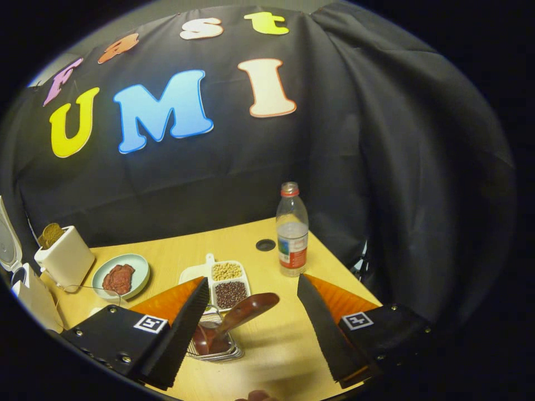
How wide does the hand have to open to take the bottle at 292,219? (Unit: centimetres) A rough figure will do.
6 cm.
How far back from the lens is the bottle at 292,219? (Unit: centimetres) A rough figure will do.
30 cm.
